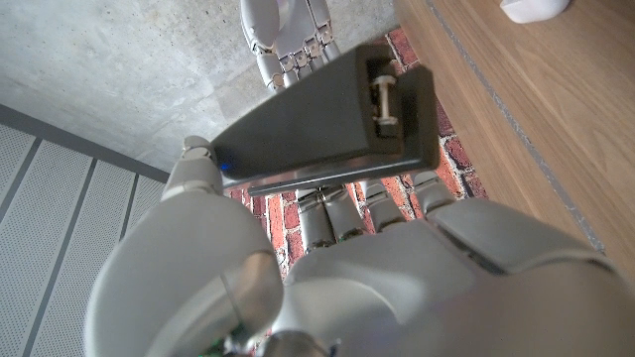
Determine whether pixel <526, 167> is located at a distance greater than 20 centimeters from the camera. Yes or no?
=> Yes
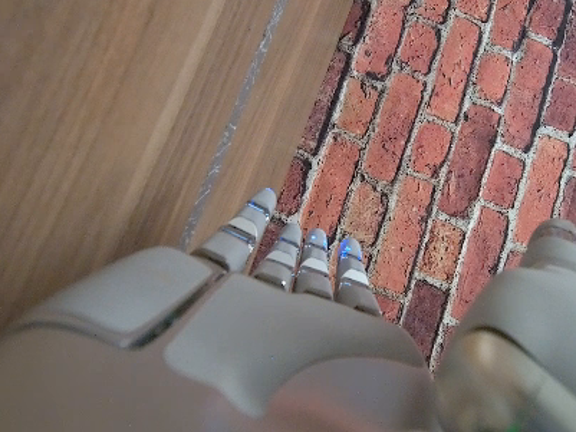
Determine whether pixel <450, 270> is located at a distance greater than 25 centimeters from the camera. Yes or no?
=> Yes
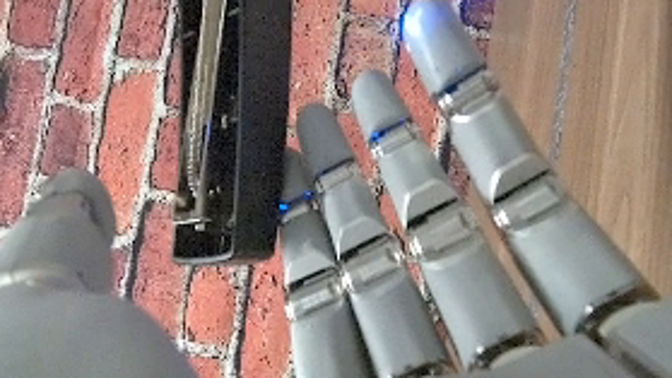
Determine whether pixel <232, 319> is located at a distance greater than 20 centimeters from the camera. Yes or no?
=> Yes
